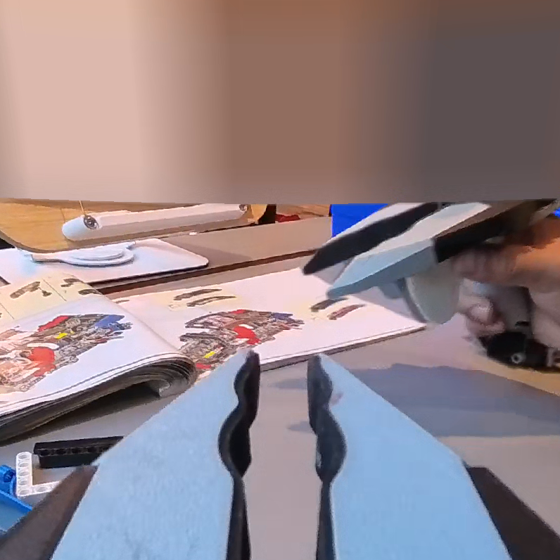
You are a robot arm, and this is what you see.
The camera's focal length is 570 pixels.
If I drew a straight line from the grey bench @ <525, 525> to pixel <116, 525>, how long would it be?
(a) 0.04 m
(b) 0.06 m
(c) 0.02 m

b

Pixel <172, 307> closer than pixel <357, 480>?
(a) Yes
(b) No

b

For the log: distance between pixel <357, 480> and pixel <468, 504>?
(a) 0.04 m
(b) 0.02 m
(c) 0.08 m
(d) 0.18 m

b

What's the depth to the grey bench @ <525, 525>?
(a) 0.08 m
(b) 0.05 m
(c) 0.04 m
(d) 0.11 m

a

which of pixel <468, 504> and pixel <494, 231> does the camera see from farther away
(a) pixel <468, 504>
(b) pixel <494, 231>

b

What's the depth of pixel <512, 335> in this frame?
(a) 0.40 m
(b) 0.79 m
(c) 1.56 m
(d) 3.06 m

a

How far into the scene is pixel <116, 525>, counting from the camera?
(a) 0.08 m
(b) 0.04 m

a

